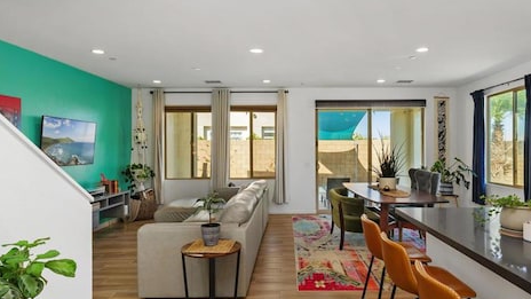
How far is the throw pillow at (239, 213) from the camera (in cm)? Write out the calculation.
Edge pixels: (222, 214), (251, 213)
Actual span ≈ 28.6 cm
Span in pixels = √((251 − 222)² + (214 − 213)²) = 29 px
Focal length ≈ 340 px
Distance from the camera = focal length × actual span / span in pixels = 340 × 28.6 / 29 = 335.3 cm
